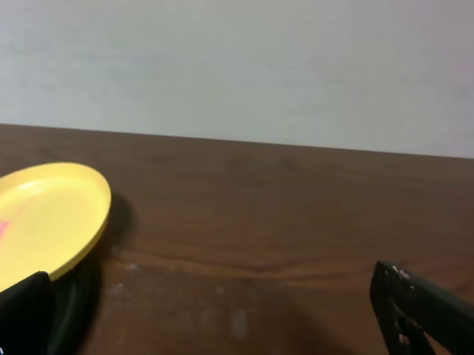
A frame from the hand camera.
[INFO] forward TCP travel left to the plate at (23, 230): 8.4in
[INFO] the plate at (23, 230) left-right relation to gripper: left
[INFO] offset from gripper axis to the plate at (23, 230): 7.7in to the left, 4.9in down
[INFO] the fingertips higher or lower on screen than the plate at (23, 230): lower
